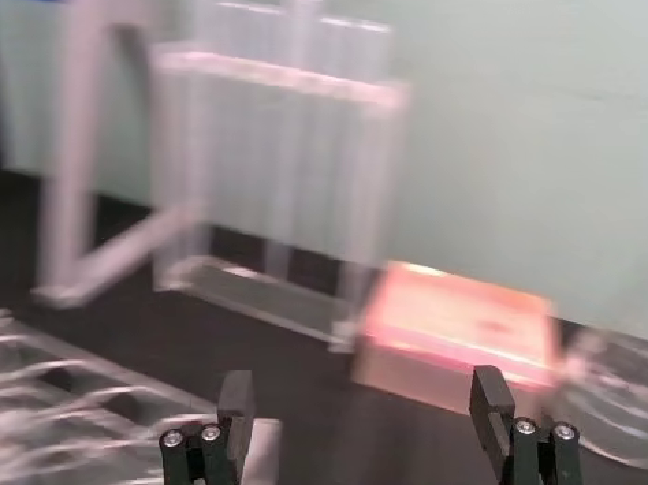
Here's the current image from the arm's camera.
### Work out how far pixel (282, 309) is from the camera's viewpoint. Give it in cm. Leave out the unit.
42.1

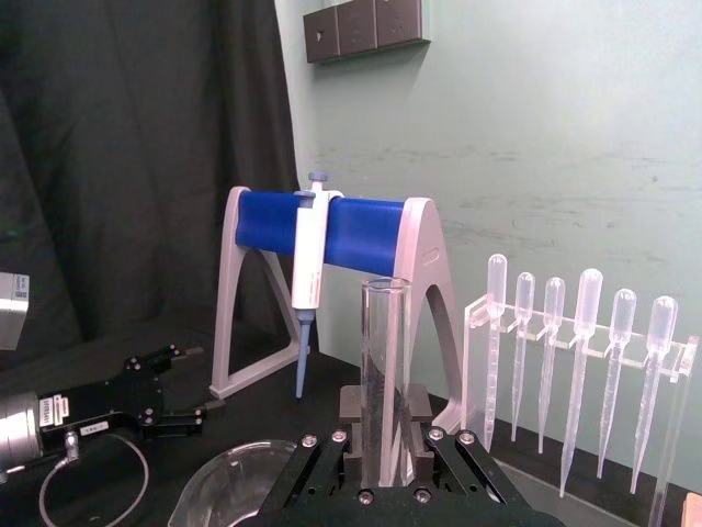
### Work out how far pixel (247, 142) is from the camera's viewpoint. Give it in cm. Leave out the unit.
89.5

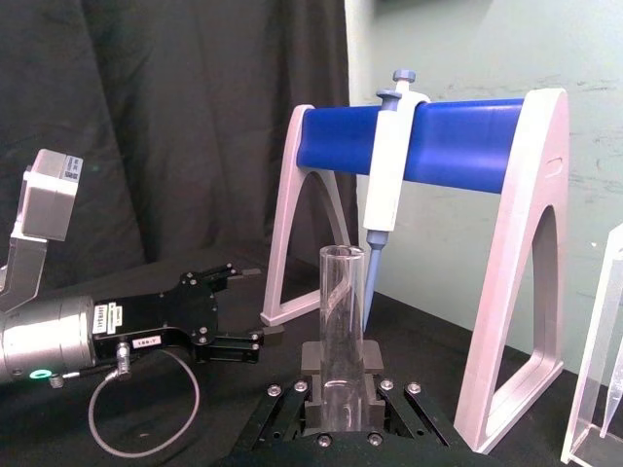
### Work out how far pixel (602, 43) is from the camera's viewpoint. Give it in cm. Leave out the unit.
52.9

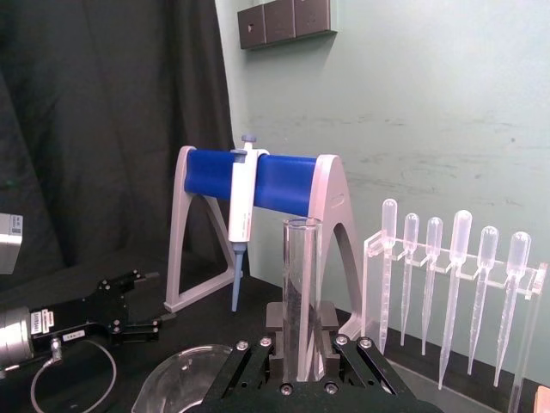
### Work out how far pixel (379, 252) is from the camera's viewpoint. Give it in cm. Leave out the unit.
35.9

